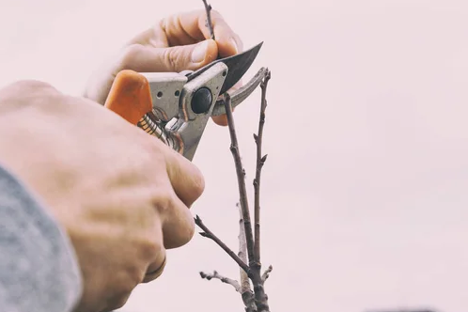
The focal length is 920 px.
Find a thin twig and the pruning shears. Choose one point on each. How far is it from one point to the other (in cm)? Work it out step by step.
Thin twig: at (258, 166), depth: about 63.3 cm
Pruning shears: at (182, 99), depth: about 60.6 cm
Gap across the image: about 6.9 cm
Depth gap = 63.3 - 60.6 = 2.7 cm
Distance = sqrt(gap across the image^2 + depth gap^2) = sqrt(6.9^2 + 2.7^2) = 7.4 cm
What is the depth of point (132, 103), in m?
0.554
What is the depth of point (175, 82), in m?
0.596
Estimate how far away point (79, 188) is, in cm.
39.7
